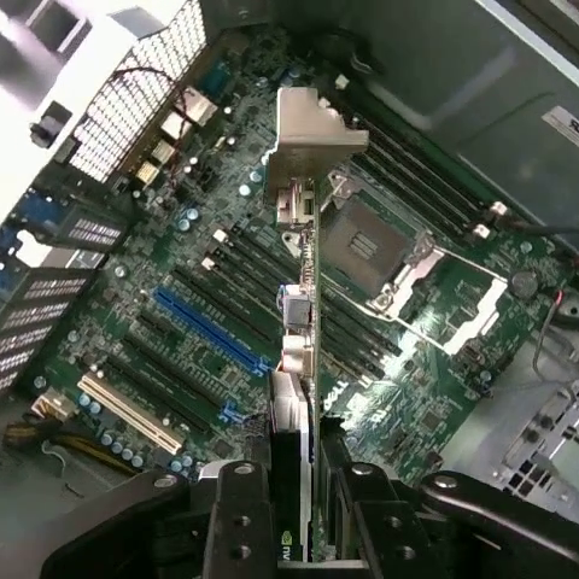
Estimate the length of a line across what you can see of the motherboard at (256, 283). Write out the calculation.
Physical size ≈ 30.2 cm
Edges: (123, 187), (457, 430)
Size in the image = √((457 - 123)² + (430 - 187)²) = 413 px
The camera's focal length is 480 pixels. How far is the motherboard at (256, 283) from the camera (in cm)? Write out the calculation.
Distance = focal length · physical size / size in the image = 480 · 30.2 / 413 = 35.1 cm
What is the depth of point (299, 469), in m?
0.13
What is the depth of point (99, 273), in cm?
34.4
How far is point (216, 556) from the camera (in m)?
0.07
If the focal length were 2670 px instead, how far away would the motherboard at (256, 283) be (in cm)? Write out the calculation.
Distance = focal length · physical size / size in the image = 2670 · 30.2 / 413 = 195.2 cm
